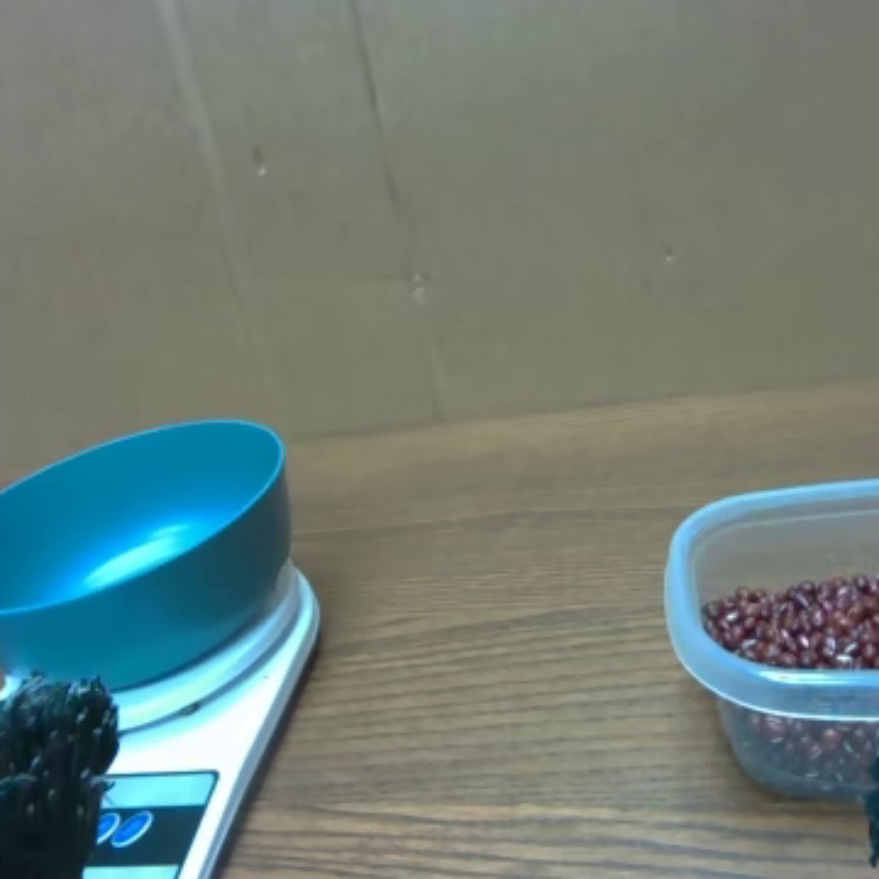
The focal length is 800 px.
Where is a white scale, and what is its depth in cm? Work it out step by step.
Location: (198, 719)
Edges: (120, 691), (267, 757)
Apparent span = √((267 − 120)² + (757 − 691)²) = 161 px
Real span ≈ 7.2 cm
Distance = focal length × real span / apparent span = 800 × 7.2 / 161 = 35.8 cm
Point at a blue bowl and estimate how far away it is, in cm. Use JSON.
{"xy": [181, 511], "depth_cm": 45.5}
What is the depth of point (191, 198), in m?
0.607
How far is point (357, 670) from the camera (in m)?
0.394
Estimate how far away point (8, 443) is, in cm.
73.0
